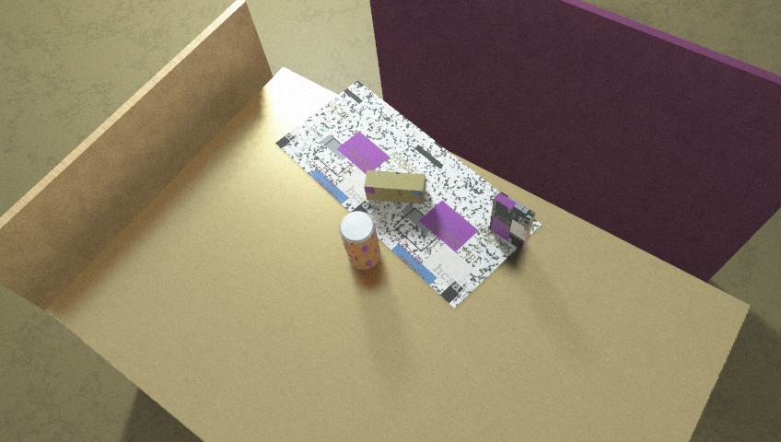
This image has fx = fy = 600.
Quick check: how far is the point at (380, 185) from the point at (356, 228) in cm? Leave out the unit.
15.4
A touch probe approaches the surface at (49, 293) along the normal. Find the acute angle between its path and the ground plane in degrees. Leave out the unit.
0
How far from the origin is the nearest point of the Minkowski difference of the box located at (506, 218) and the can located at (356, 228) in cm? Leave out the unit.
22.0
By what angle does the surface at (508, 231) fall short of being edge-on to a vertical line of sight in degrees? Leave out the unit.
0
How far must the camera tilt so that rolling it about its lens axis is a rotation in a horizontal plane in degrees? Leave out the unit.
29
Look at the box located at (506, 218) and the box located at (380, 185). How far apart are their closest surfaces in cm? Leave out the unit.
14.3
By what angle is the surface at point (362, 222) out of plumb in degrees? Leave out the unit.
90
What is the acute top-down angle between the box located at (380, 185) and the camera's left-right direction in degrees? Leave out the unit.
8
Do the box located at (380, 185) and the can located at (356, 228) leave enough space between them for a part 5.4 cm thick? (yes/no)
Yes.
